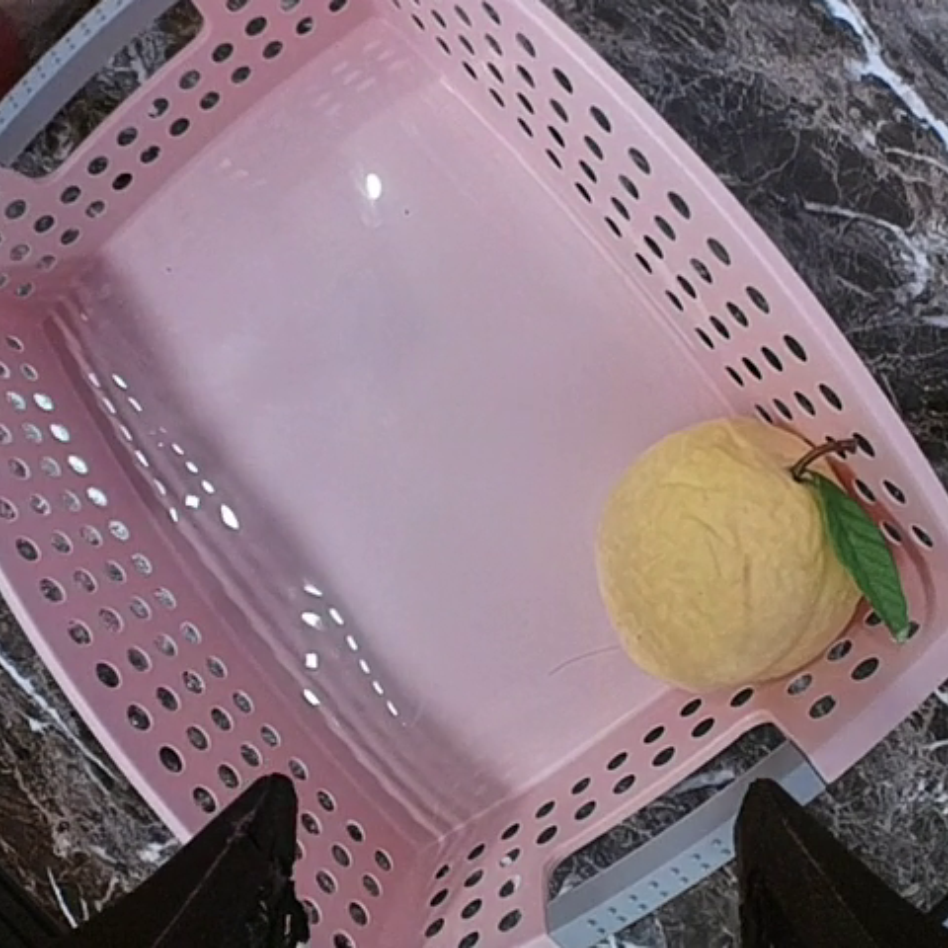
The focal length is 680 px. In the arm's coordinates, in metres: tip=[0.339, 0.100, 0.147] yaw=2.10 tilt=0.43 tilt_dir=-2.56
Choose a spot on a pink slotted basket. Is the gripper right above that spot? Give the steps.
Pink slotted basket: pixel (285, 386)
Going straight down, the gripper lands at: (527, 625)
Error right in the picture ≈ -0.083 m
Error up in the picture ≈ 0.081 m
Picture right, in the arm's axes = (cos(yaw), sin(yaw)) = (cos(2.10), sin(2.10)) = (-0.505, 0.863)
Picture up, in the arm's axes = (-sin(yaw), cos(yaw)) = (-0.863, -0.505)
Move = error right × picture right + error up × picture up = -0.083 × (-0.505, 0.863) + 0.081 × (-0.863, -0.505) = (-0.028, -0.113) m
Target = tip + move = (0.339, 0.100) + (-0.028, -0.113) = (0.311, -0.013) m
Distance to move = √((-0.028)² + (-0.113)²) = 0.116 m
Lined up (within 0.02 m)? 0.116 ≥ 0.02, so no
